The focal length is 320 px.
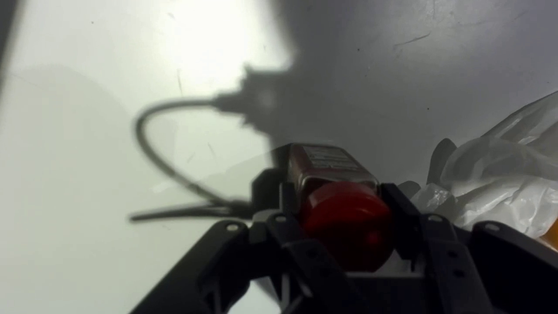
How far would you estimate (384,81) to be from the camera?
23.0 cm

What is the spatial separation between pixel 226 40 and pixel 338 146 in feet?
0.360

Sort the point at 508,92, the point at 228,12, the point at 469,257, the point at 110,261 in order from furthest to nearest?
the point at 110,261 → the point at 508,92 → the point at 228,12 → the point at 469,257

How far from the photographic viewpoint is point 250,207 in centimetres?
25.0

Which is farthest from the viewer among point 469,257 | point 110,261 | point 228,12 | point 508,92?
point 110,261

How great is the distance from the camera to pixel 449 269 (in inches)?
3.52

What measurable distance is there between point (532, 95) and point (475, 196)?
9.2 centimetres

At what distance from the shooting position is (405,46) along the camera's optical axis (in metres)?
0.224

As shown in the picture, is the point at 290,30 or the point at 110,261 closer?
the point at 290,30

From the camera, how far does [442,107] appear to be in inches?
9.31

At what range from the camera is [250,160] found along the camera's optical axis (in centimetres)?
24.1

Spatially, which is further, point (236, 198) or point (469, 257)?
point (236, 198)

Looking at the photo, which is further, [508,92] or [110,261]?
[110,261]

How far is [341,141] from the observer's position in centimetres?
24.0

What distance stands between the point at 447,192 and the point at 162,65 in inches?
8.74

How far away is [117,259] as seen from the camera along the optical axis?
0.258 m

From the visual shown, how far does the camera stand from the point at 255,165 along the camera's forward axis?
24.2cm

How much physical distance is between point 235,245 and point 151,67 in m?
0.162

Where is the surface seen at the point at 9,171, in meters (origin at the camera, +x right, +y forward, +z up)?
(-0.200, 0.236, -0.009)

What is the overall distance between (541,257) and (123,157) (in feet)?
0.795

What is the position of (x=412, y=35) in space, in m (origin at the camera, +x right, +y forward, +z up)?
(0.091, 0.222, 0.086)

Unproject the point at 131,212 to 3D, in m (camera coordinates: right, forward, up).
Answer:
(-0.116, 0.248, -0.041)

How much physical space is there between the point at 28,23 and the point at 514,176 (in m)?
0.334
